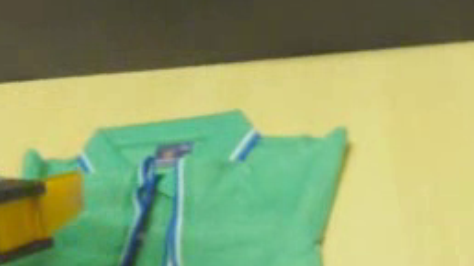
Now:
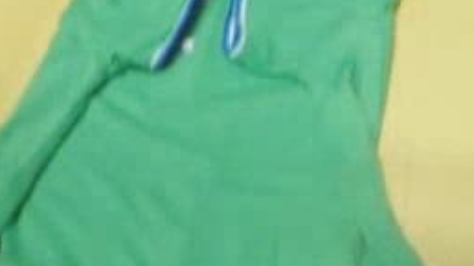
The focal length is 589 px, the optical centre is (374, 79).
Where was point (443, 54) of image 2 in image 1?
out of view
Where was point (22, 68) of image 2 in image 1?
out of view
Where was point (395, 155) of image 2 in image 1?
out of view
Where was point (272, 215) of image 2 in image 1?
out of view
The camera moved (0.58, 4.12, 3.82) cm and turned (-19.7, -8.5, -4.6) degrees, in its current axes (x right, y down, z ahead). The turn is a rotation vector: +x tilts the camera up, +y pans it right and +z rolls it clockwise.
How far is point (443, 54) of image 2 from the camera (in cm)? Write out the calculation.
In image 1: out of view, so can't triangulate
Depth ≈ 37.8 cm
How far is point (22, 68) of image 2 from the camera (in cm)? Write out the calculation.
In image 1: out of view, so can't triangulate
Depth ≈ 40.8 cm
